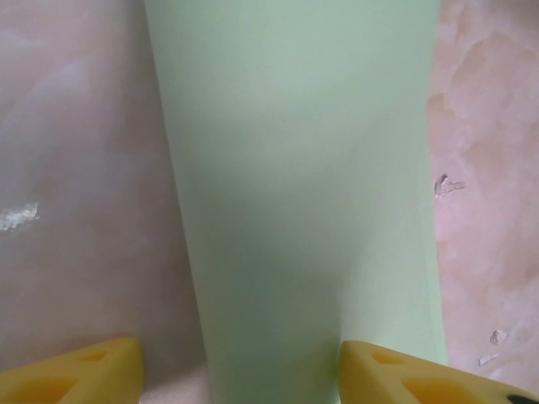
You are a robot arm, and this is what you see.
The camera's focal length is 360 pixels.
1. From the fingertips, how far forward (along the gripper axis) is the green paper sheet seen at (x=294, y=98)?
33 millimeters
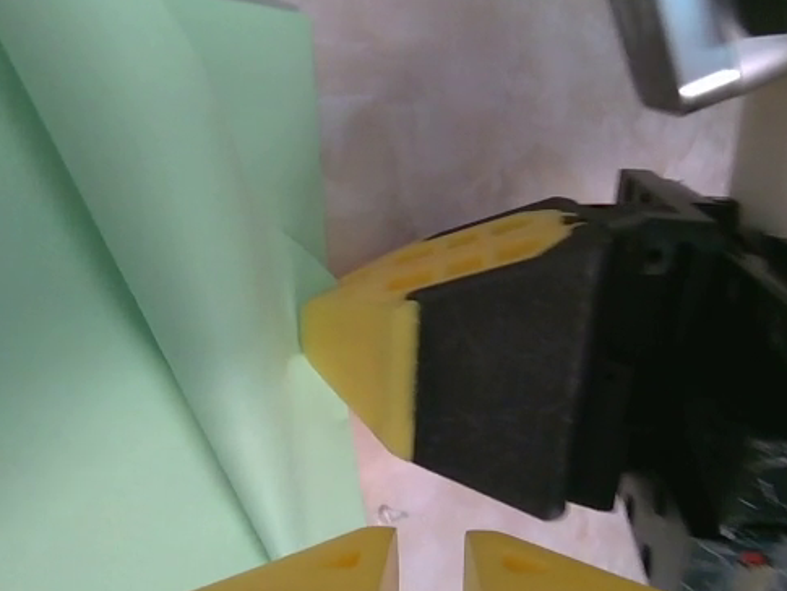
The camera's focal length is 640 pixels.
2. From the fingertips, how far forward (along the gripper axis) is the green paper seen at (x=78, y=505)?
20 millimeters
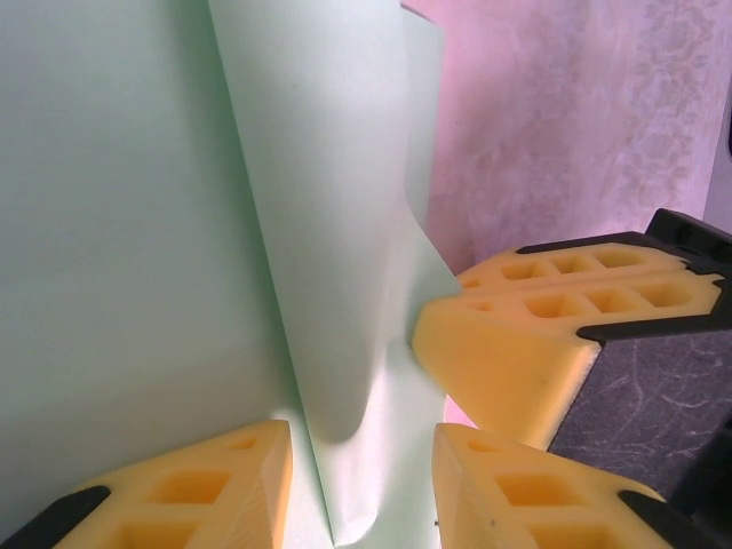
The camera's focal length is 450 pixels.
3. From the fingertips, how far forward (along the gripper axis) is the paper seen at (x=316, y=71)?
8 millimeters
